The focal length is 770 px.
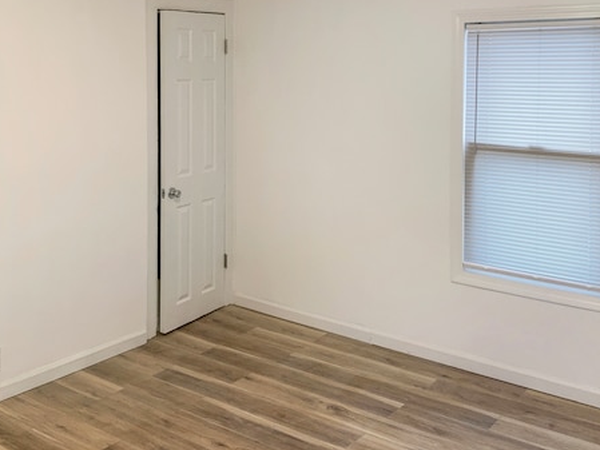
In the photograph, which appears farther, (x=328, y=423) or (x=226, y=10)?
(x=226, y=10)

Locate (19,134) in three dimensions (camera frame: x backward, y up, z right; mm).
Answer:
(-3903, 470, -1454)

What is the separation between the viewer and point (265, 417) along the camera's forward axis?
12.8 ft

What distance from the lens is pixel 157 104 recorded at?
4730 mm

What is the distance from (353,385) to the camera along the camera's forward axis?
4292 millimetres

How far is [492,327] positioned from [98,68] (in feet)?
8.73

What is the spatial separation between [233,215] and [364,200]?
3.63 ft

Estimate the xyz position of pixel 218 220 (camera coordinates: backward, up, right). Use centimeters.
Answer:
(-534, 3, -57)

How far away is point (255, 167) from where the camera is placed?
5.29 metres

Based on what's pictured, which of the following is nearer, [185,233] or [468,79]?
[468,79]

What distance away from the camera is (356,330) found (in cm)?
495

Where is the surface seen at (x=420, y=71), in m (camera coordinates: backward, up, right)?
(-4.41, 0.88, 0.69)

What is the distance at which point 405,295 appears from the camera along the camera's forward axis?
470 cm

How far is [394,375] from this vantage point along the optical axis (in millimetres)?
4414

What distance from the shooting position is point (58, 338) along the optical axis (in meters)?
4.29

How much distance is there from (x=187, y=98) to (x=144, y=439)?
2.24 meters

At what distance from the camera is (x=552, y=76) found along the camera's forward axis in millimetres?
3977

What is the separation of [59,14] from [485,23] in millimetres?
2297

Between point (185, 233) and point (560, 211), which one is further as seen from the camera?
point (185, 233)

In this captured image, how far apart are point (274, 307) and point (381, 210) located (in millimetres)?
1143

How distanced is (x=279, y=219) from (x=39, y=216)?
1709 millimetres
